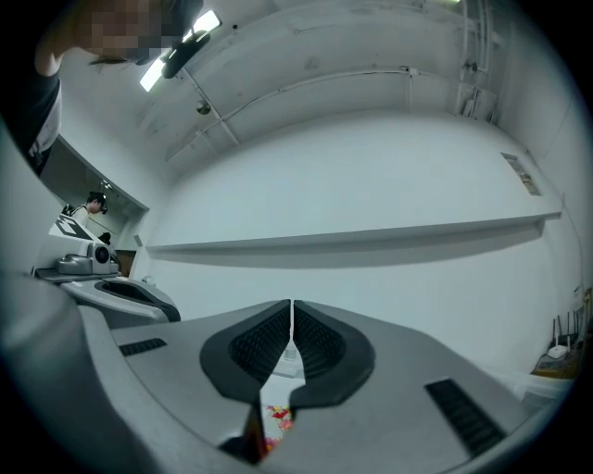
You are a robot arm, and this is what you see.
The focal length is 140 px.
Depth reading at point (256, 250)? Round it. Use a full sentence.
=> From where the picture was taken, point (256, 250) is about 105cm away.
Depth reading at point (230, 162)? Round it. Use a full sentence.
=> From where the picture was taken, point (230, 162) is about 162cm away.
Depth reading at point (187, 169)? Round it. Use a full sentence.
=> From where the picture was taken, point (187, 169) is about 225cm away.
